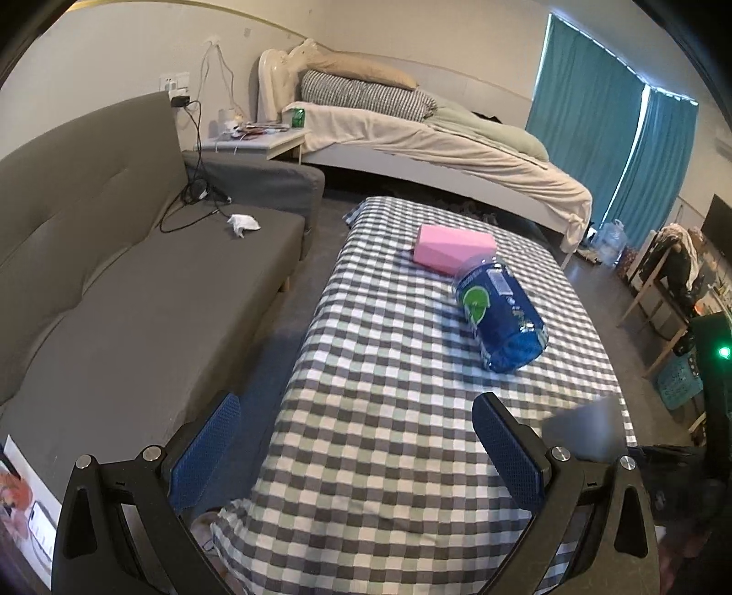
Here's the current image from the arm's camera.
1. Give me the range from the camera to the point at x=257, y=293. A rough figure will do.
61 centimetres, roughly.
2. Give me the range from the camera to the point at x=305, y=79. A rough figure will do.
128 centimetres, roughly.
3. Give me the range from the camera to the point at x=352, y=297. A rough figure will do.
28 centimetres, roughly.
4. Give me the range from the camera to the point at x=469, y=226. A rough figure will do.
48 centimetres, roughly.
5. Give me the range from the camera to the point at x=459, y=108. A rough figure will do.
175 centimetres, roughly.
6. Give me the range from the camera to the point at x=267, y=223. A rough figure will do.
77 centimetres, roughly.
